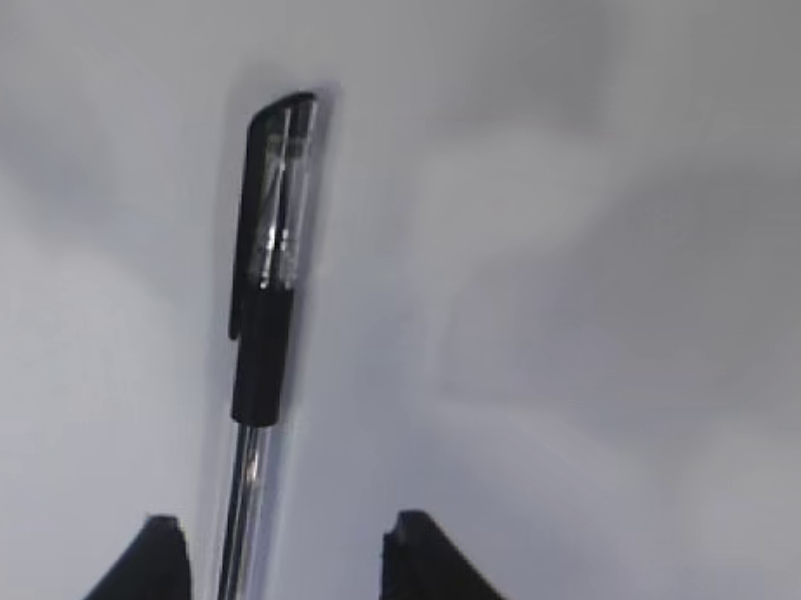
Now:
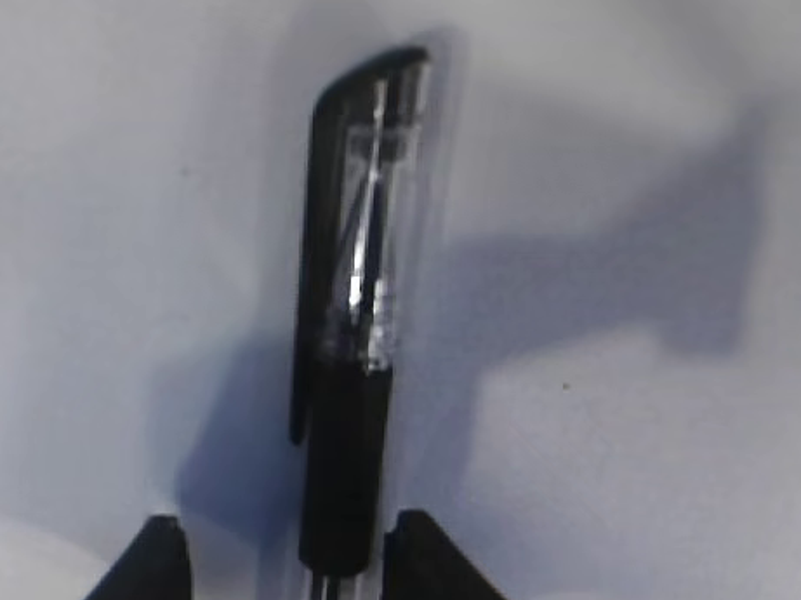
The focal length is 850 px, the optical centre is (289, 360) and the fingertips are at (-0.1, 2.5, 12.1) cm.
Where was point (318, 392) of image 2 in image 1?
[246, 305]
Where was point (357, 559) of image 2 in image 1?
[269, 415]
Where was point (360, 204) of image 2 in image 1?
[275, 183]
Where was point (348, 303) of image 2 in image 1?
[266, 244]
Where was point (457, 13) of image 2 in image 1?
[338, 75]
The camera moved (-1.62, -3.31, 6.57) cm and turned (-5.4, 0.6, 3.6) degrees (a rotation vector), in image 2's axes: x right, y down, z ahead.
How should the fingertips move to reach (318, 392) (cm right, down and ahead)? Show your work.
Same point in image 1: (246, 305)
Lens distortion: small
Corrected for the turn = (246, 305) rotated by (5.4, -0.6, -3.6) degrees = (231, 227)
Disparity in y = 227 − 392 = -165 px
Pixels from centre = 227 − 360 = -133 px
Depth = (focal length × move down − pixels from centre × move ahead) ÷ disparity = (850 × (-3.31) − (-133) × 6.57) ÷ (-165) = (-2813.5 − (-873.81)) ÷ (-165) = -1939.69 ÷ (-165) = 11.8 cm
Right of the camera = (x − centre x) × depth ÷ focal length = (318 − 289) × 11.8 ÷ 850 = 0.4 cm
Down from the camera = (y − centre y) × depth ÷ focal length = (392 − 360) × 11.8 ÷ 850 = 0.4 cm
Offset = (right, down, depth) − fingertips = (0.4, 0.4, 11.8) − (-0.1, 2.5, 12.1) = (0.5, -2.1, -0.3) cm
Between the fingers? no
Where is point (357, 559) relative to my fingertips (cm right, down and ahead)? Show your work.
Same point in image 1: (269, 415)
Lens distortion: small
Corrected for the turn = (269, 415) rotated by (5.4, -0.6, -3.6) degrees = (261, 336)
Disparity in y = 336 − 559 = -223 px
Pixels from centre = 336 − 360 = -24 px
Depth = (focal length × move down − pixels from centre × move ahead) ÷ disparity = (850 × (-3.31) − (-24) × 6.57) ÷ (-223) = (-2813.5 − (-157.68)) ÷ (-223) = -2655.82 ÷ (-223) = 11.9 cm
Right of the camera = (x − centre x) × depth ÷ focal length = (357 − 289) × 11.9 ÷ 850 = 1.0 cm
Down from the camera = (y − centre y) × depth ÷ focal length = (559 − 360) × 11.9 ÷ 850 = 2.8 cm
Offset = (right, down, depth) − fingertips = (1.0, 2.8, 11.9) − (-0.1, 2.5, 12.1) = (1.1, 0.3, -0.2) cm
Between the fingers? yes
